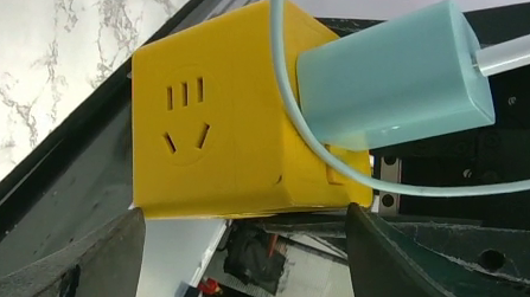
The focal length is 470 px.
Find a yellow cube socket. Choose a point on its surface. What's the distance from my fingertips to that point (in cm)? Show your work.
Where the fingertips would meet: at (242, 215), depth ≈ 14.9 cm
Yellow cube socket: at (218, 148), depth ≈ 13.3 cm
Forward = object depth - fingertip depth = 13.3 - 14.9 = -1.6 cm
Right of the fingertips ≈ -0.6 cm
Down from the fingertips ≈ -2.1 cm
Distance = √(forward² + right² + down²) = √((-1.6)² + (-0.6)² + (-2.1)²) = 2.7 cm
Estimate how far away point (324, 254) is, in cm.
498.5
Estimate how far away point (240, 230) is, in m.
4.149
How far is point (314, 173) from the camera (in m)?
0.131
